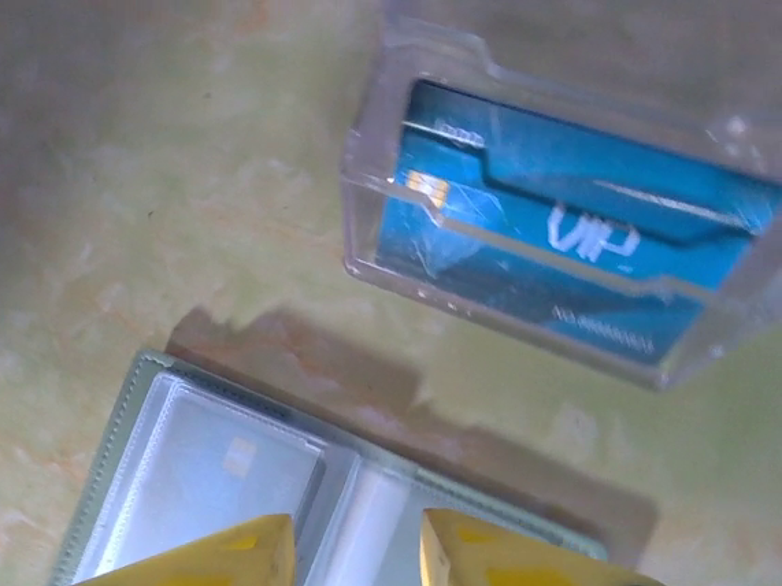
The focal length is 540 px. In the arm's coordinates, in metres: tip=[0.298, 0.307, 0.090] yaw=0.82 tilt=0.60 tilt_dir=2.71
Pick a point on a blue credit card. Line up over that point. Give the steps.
Blue credit card: at (563, 233)
Where the gripper would land: (405, 480)
Gap right in the image ~ 0.045 m
Gap up in the image ~ 0.066 m
Image right, in the arm's axes = (cos(yaw), sin(yaw)) = (cos(0.82), sin(0.82)) = (0.682, 0.731)
Image up, in the arm's axes = (-sin(yaw), cos(yaw)) = (-0.731, 0.682)
Move = gap right * image right + gap up * image up = 0.045 * (0.682, 0.731) + 0.066 * (-0.731, 0.682) = (-0.018, 0.078) m
Target = tip + move = (0.298, 0.307) + (-0.018, 0.078) = (0.280, 0.385) m
Length of the move = sqrt((-0.018)**2 + 0.078**2) = 0.080 m
Already lined up (within 0.02 m)? 0.080 >= 0.02, so no
